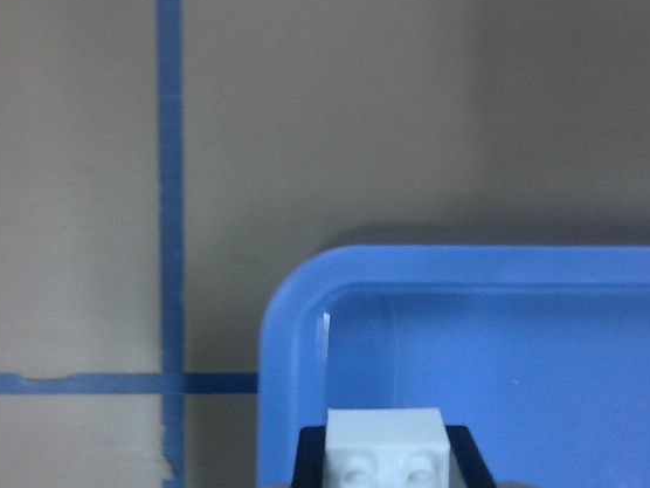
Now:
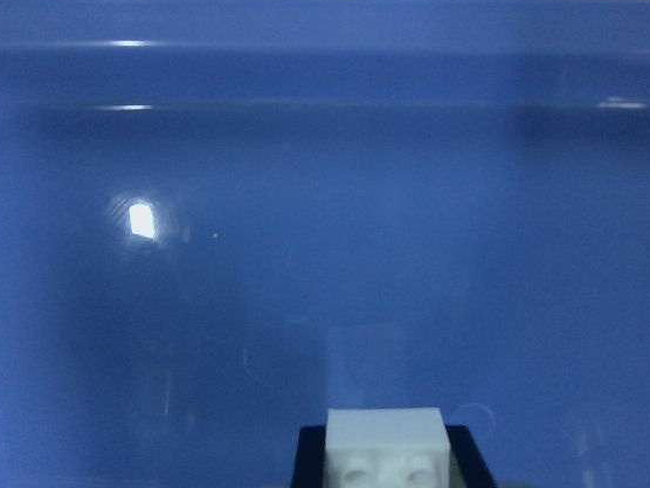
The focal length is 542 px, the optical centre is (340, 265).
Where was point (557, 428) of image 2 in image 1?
out of view
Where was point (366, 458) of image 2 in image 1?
moved
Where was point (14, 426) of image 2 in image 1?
out of view
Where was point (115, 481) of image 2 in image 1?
out of view
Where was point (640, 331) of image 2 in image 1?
out of view
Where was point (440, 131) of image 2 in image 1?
out of view
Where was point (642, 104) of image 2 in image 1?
out of view
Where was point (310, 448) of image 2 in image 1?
on the gripper
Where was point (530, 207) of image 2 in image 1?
out of view
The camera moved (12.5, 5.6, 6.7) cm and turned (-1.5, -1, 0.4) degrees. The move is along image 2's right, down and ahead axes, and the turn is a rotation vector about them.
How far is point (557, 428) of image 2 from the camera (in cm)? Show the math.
Same point in image 1: out of view, so can't triangulate
Depth: about 19.3 cm
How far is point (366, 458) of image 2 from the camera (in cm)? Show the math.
Same point in image 1: it moved, so can't triangulate
Depth: about 13.8 cm
